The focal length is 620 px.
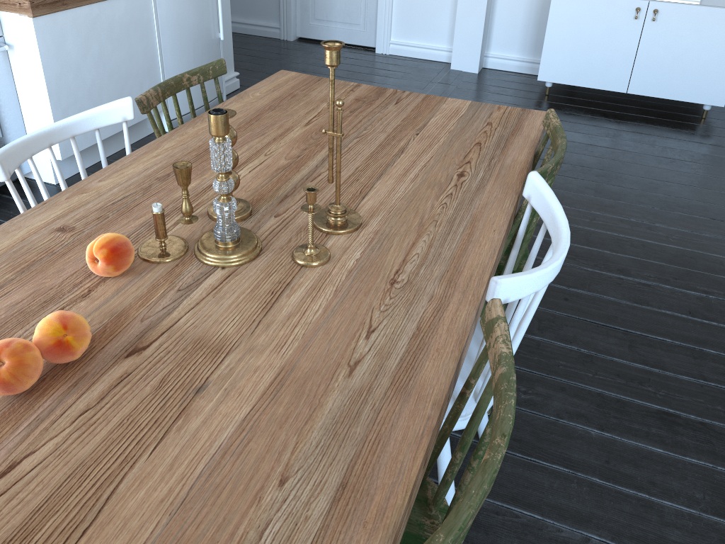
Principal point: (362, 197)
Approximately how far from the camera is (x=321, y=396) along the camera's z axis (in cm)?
96

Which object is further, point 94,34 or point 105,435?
point 94,34

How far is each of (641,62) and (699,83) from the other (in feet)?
1.25

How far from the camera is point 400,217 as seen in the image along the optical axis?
145cm

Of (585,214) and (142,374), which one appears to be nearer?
(142,374)

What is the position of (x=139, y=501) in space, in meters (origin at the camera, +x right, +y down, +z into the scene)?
(-0.28, 0.39, 0.79)

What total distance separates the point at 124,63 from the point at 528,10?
3048 millimetres

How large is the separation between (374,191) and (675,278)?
5.26 feet

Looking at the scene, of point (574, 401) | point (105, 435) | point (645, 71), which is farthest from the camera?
point (645, 71)

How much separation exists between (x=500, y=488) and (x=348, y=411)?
92cm

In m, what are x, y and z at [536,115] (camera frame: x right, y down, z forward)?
(0.58, -0.28, 2.08)

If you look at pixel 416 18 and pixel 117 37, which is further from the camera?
pixel 416 18

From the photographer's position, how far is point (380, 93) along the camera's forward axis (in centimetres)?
224

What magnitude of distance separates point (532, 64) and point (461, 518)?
466 cm

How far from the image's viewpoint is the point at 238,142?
1.80 metres

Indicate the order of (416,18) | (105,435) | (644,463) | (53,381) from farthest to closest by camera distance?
1. (416,18)
2. (644,463)
3. (53,381)
4. (105,435)

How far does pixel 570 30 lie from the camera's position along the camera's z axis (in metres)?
4.21

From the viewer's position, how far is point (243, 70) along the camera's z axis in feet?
15.7

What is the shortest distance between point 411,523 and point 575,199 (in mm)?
2323

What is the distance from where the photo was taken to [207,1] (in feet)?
12.3

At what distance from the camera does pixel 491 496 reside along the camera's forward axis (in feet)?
5.32

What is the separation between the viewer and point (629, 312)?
2.32 metres

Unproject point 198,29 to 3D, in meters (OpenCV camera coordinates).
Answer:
(-0.97, -1.00, 3.69)
